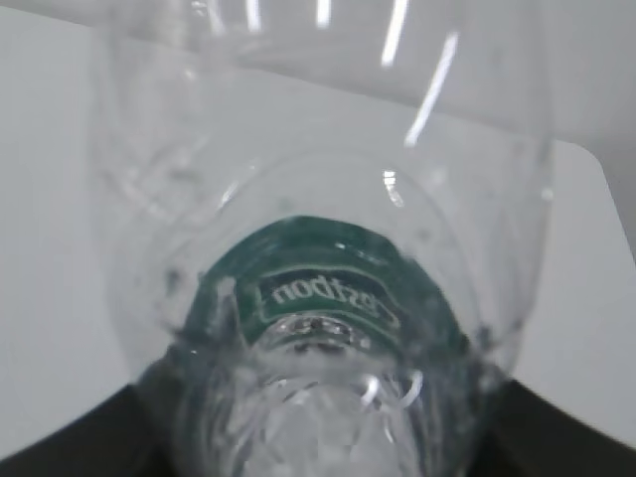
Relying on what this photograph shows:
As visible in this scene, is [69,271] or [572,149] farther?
[572,149]

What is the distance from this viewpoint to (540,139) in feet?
1.68

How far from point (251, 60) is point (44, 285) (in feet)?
0.92

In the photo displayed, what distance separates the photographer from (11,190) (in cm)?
34.7

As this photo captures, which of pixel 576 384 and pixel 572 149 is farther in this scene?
pixel 572 149

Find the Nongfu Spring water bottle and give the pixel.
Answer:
(318, 299)

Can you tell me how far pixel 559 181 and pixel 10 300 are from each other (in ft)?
1.47

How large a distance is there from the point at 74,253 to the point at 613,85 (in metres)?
0.48

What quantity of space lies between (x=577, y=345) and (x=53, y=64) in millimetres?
485

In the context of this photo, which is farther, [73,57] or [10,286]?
[73,57]

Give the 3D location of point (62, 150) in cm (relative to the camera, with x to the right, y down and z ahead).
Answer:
(-19.8, -5.4, 37.8)

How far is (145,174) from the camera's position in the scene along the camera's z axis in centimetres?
37.5

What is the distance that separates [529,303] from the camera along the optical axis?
1.215 feet

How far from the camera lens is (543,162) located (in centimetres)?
48.7

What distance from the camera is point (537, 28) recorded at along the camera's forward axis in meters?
0.43

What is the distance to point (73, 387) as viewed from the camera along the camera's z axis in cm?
27.4

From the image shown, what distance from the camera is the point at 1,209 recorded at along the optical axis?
33.6 cm

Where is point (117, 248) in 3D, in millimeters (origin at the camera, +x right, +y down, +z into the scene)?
(-137, 19, 331)
